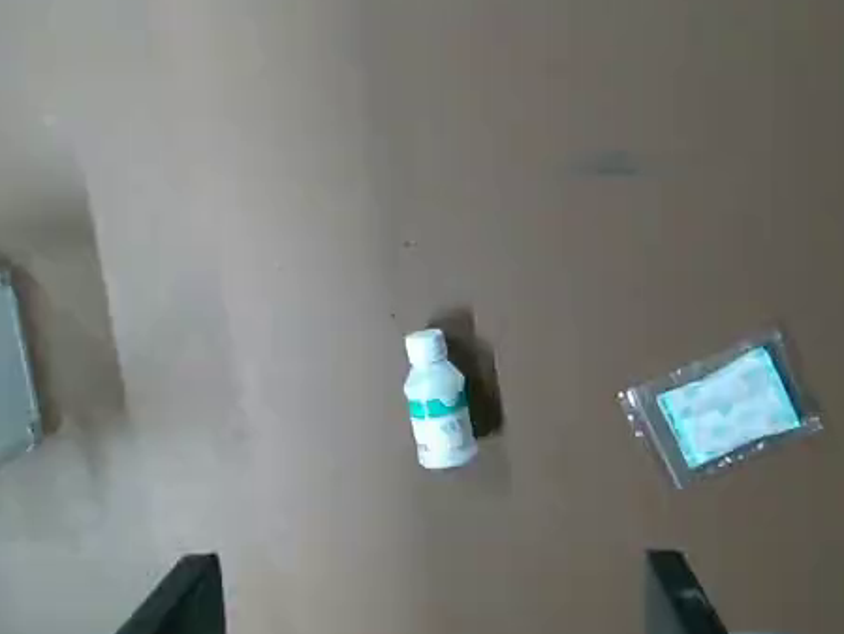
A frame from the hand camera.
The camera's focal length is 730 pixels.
Q: Along the approach direction, how far must the gripper still advance to reach the small bottle at (x=438, y=405)? Tell me briefly.
A: 37.0 centimetres in the pointing direction.
Q: The gripper needs to line up with the small bottle at (x=438, y=405); what side-to-side move does that take? Tell me briefly.
A: Roughly 2.3 centimetres left.
